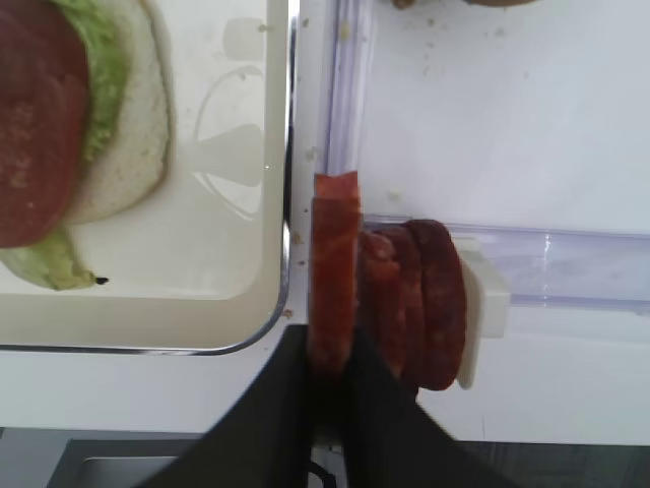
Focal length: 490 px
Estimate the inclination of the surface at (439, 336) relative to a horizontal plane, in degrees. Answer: 15 degrees
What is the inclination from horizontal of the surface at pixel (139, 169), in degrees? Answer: 7 degrees
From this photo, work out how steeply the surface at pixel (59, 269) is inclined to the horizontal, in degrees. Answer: 70 degrees
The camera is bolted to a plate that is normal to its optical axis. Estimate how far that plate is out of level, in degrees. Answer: 22 degrees
